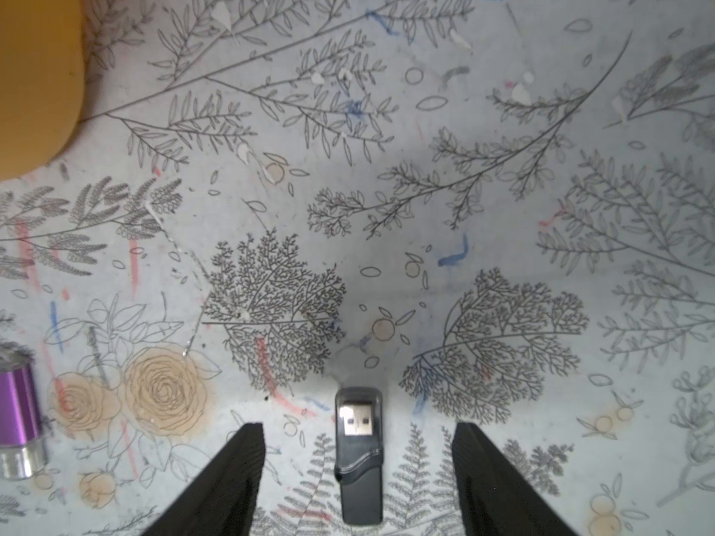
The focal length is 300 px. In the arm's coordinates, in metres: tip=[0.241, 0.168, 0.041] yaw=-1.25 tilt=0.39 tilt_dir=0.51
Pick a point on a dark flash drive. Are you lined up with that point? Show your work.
Dark flash drive: pixel (358, 400)
Spot straight below the gripper: (364, 398)
Offset right in the image ≈ -0.003 m
Offset up in the image ≈ -0.001 m
Image right, in the arm's axes = (cos(yaw), sin(yaw)) = (cos(-1.25), sin(-1.25)) = (0.315, -0.949)
Image up, in the arm's axes = (-sin(yaw), cos(yaw)) = (0.949, 0.315)
Move = offset right × image right + offset up × image up = -0.003 × (0.315, -0.949) + (-0.001) × (0.949, 0.315) = (-0.002, 0.003) m
Target = tip + move = (0.241, 0.168) + (-0.002, 0.003) = (0.239, 0.171) m
Length of the move = √((-0.002)² + 0.003²) = 0.004 m
Lined up (within 0.02 m)? 0.004 < 0.02, so yes
